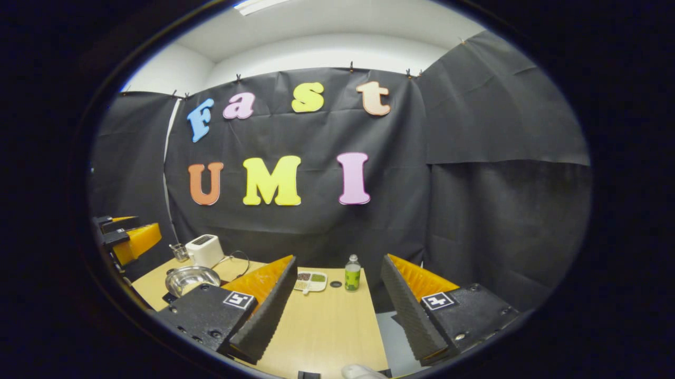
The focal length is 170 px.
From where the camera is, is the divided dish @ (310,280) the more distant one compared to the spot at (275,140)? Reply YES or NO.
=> NO
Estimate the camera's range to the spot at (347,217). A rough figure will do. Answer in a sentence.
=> That's 932 mm.
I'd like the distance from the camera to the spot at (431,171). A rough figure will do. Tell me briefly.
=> Around 878 mm.
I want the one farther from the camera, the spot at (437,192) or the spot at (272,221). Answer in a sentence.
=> I think the spot at (272,221).
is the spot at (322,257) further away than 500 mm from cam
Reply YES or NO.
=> YES
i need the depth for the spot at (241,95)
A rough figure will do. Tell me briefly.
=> Looks like 839 mm.
